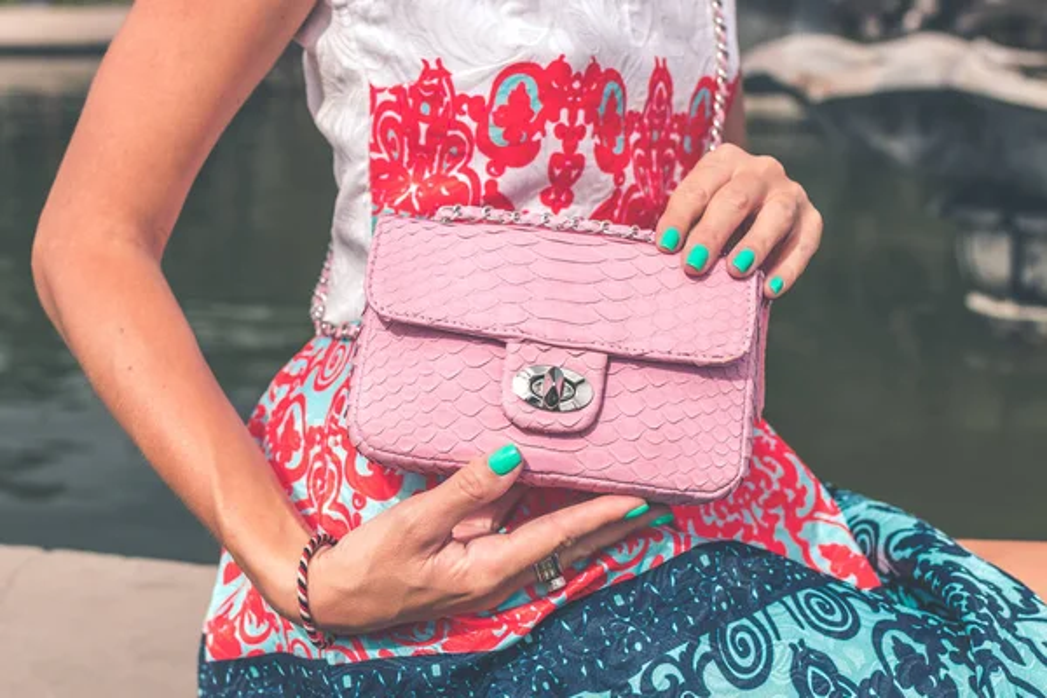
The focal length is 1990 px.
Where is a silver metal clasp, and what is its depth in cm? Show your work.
Location: (552, 388)
Edges: (513, 383), (592, 395)
Size in pixels = sqrt((592 - 513)^2 + (395 - 383)^2) = 80 px
Real size: about 3.8 cm
Depth = focal length * real size / size in pixels = 1990 * 3.8 / 80 = 94.5 cm
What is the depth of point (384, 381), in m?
0.974
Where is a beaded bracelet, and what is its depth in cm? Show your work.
Location: (304, 590)
Edges: (313, 536), (316, 648)
Size in pixels = sqrt((316 - 313)^2 + (648 - 536)^2) = 112 px
Real size: about 5.6 cm
Depth = focal length * real size / size in pixels = 1990 * 5.6 / 112 = 99.5 cm
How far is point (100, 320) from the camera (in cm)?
100.7
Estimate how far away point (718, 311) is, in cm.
98.4
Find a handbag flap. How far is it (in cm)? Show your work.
Location: (559, 292)
Edges: (370, 260), (754, 320)
Size in pixels = sqrt((754 - 370)^2 + (320 - 260)^2) = 389 px
Real size: about 19.1 cm
Depth = focal length * real size / size in pixels = 1990 * 19.1 / 389 = 97.7 cm
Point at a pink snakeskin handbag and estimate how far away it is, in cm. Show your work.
Location: (557, 355)
Edges: (365, 320), (759, 393)
Size in pixels = sqrt((759 - 365)^2 + (393 - 320)^2) = 401 px
Real size: about 19.6 cm
Depth = focal length * real size / size in pixels = 1990 * 19.6 / 401 = 97.3 cm
